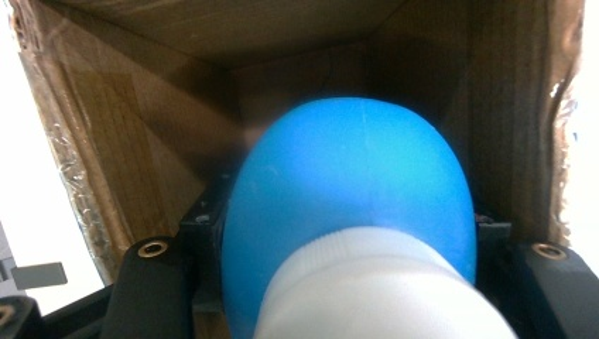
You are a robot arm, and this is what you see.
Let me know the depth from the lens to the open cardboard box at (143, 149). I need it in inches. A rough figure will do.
Depth: 4in.
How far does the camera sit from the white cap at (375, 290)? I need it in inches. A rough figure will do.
Estimated at 2in.
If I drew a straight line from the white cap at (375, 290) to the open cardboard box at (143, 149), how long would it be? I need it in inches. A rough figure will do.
Roughly 3in.
